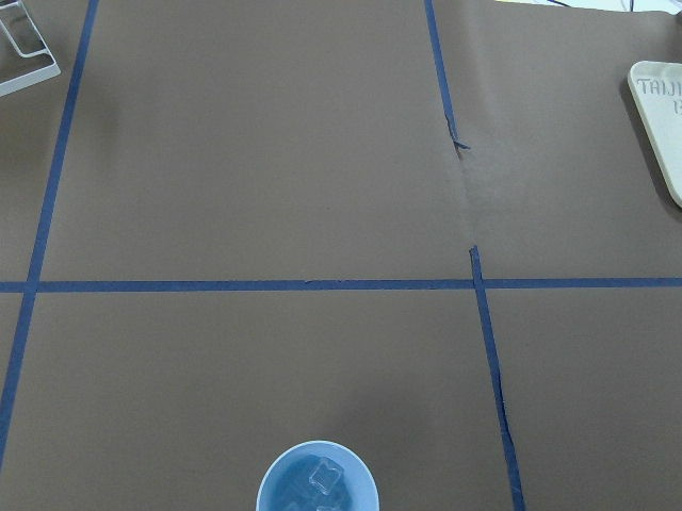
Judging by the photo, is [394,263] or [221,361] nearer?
[221,361]

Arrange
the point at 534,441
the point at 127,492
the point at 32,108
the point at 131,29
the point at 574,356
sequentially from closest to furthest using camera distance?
the point at 127,492 → the point at 534,441 → the point at 574,356 → the point at 32,108 → the point at 131,29

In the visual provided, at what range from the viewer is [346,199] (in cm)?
49.8

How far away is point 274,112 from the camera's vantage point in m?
0.530

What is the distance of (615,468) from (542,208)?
256 mm

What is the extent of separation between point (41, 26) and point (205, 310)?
1.243 feet

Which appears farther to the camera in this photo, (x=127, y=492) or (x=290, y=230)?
(x=290, y=230)

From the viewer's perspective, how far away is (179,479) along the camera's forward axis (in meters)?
0.378

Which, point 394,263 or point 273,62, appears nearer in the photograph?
point 394,263

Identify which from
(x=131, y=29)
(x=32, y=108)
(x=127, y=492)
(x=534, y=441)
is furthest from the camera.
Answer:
(x=131, y=29)

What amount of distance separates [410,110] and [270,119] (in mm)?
157

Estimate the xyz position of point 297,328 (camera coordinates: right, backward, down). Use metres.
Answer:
(-0.039, -0.438, 0.062)

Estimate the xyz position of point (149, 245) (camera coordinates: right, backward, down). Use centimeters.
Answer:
(-17.5, -45.1, -1.2)

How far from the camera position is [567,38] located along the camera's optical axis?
25.07 inches

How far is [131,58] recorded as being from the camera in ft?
1.755

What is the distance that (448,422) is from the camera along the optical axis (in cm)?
42.1

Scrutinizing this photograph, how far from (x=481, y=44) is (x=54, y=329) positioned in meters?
0.560

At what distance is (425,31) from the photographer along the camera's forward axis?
0.608m

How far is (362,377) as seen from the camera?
42.8 centimetres

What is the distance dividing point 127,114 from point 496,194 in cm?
39.0

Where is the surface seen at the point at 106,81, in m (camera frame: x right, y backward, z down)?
(-0.247, -0.518, -0.186)

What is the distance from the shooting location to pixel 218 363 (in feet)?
1.367

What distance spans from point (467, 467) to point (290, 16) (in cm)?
52.3
